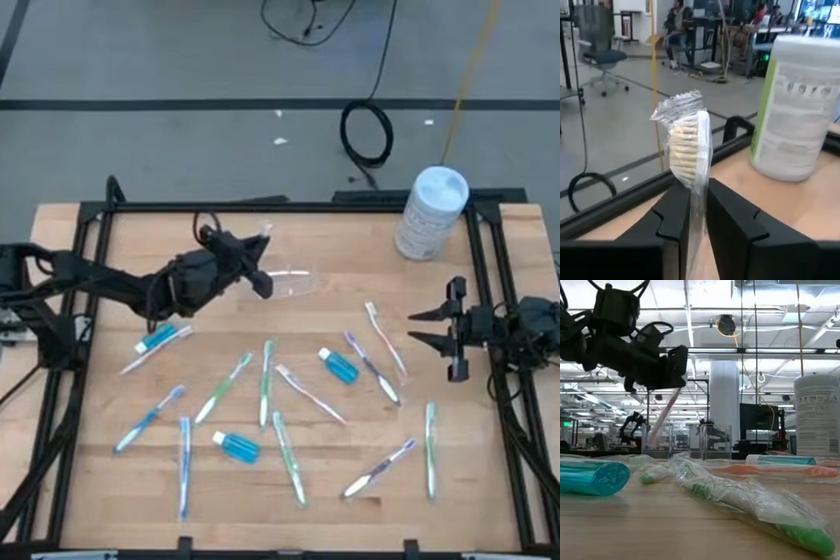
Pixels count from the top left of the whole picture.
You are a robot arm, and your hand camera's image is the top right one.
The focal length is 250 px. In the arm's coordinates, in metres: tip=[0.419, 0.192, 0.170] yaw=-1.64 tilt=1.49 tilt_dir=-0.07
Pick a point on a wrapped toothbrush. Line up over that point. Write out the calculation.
Wrapped toothbrush: pixel (687, 152)
Where the gripper would land: (694, 186)
Offset right in the image: about -0.005 m
Offset up in the image: about 0.000 m
Image right, in the arm's axes = (cos(yaw), sin(yaw)) = (cos(-1.64), sin(-1.64)) = (-0.069, -0.998)
Image up, in the arm's axes = (-sin(yaw), cos(yaw)) = (0.998, -0.069)
Move = offset right * image right + offset up * image up = -0.005 * (-0.069, -0.998) + 0.000 * (0.998, -0.069) = (0.000, 0.005) m
New position = tip + move = (0.419, 0.192) + (0.000, 0.005) = (0.419, 0.197) m
Distance to move = sqrt(0.000^2 + 0.005^2) = 0.005 m
Lined up before the move (within 0.02 m)? 0.005 < 0.02, so yes
